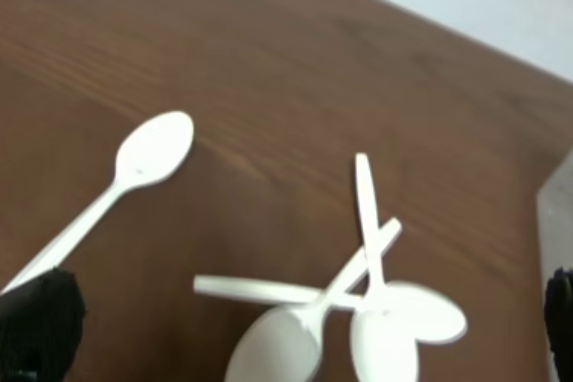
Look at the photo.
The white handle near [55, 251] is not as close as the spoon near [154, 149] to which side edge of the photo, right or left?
right
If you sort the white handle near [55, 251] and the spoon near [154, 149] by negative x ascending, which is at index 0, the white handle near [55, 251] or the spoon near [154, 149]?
the spoon
